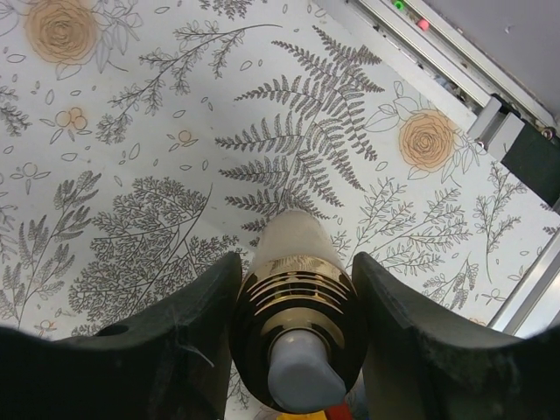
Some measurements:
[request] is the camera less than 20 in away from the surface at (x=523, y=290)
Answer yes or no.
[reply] Yes.
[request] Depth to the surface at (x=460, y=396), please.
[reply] Roughly 5.3 cm.
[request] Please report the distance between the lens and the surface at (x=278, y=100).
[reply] Roughly 24.4 cm.
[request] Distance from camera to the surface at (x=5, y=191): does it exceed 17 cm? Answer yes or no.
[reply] Yes.
